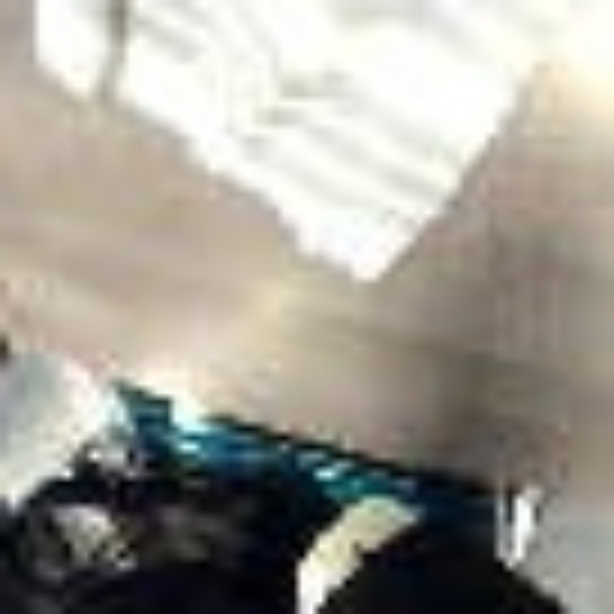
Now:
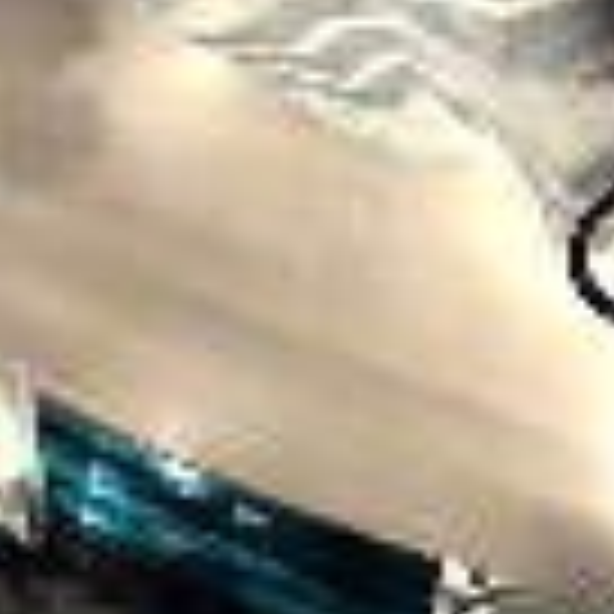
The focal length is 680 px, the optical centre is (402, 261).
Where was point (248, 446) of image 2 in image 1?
[270, 395]
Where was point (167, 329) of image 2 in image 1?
[172, 307]
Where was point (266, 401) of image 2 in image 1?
[272, 357]
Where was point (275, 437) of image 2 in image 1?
[290, 385]
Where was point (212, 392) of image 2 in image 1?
[227, 354]
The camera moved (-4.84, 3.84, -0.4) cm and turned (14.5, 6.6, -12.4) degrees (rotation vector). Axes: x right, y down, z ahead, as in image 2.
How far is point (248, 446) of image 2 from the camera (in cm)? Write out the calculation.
Match in image 1: (270, 395)
Lens distortion: small
With the camera's turn undone = (270, 395) rotated by (-14.5, -6.6, 12.4) degrees = (123, 548)
Disparity in x = 123 - 248 = -125 px
Pixels from centre = 123 - 402 = -279 px
Depth = (focal length · move right - pixels from centre · move ahead) / disparity = (680 · (-4.84) - (-279) · (-0.4)) / (-125) = (-3291.2 - 111.6) / (-125) = -3402.8 / (-125) = 27.2 cm
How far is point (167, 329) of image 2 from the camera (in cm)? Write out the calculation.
Match in image 1: (172, 307)
Lens distortion: too large to triangulate
Depth ≈ 28.0 cm
